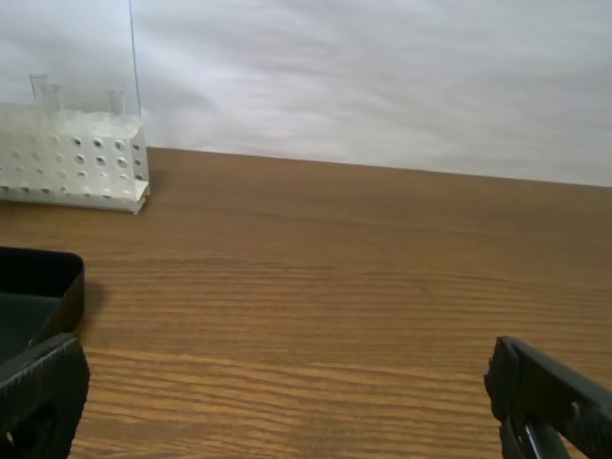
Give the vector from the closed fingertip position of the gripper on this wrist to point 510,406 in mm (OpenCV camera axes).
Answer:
(45, 6, -12)

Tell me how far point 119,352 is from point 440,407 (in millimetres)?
230

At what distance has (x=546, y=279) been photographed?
434 millimetres

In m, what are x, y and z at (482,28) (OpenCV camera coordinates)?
(0.223, -0.255, 0.536)

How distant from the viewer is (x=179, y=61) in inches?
21.60

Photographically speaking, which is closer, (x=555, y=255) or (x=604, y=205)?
(x=555, y=255)

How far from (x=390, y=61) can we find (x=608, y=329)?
391mm

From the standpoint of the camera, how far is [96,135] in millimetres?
407

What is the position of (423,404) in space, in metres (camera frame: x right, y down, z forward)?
(0.081, 0.121, 0.288)

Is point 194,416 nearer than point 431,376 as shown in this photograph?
Yes

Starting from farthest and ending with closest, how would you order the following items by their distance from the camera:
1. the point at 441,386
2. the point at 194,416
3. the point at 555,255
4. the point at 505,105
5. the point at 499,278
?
the point at 505,105 > the point at 555,255 > the point at 499,278 > the point at 441,386 > the point at 194,416

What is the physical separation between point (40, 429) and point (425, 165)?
62.0 cm

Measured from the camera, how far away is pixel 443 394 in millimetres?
298

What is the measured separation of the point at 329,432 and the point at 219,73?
47.0 cm

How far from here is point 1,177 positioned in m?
0.428

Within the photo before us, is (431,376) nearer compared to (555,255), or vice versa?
(431,376)

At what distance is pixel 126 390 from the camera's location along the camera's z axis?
268mm

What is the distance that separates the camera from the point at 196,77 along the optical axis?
0.559m

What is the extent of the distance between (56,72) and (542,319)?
0.647 metres

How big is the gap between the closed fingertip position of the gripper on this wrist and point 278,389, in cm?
20.4

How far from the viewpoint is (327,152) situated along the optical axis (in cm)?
62.4

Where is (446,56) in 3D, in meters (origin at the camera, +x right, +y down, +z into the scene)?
(0.184, -0.226, 0.553)

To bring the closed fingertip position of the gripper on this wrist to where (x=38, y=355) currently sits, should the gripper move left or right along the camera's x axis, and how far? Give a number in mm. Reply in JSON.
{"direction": "left", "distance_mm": 50}

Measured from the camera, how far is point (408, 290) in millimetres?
394

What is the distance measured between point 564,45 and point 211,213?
1.635 ft

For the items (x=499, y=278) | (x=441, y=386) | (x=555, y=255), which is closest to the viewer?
(x=441, y=386)

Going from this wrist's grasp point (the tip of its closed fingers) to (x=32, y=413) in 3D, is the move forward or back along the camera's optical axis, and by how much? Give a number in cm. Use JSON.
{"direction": "back", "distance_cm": 2.3}
